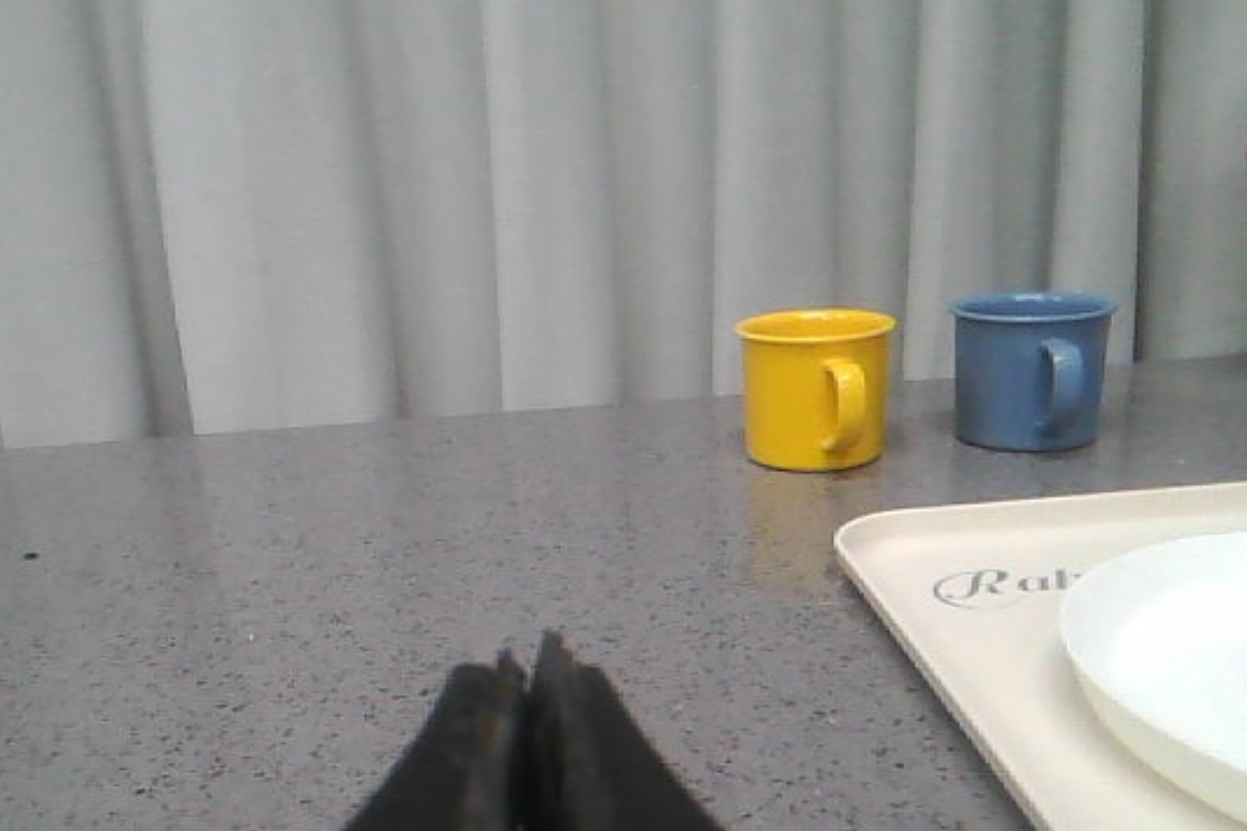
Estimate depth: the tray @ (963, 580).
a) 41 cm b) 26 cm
a)

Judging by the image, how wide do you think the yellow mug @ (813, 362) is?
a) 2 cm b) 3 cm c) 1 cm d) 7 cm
d)

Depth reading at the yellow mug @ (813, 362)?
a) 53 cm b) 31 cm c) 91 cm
a)

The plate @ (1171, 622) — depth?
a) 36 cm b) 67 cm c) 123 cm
a)

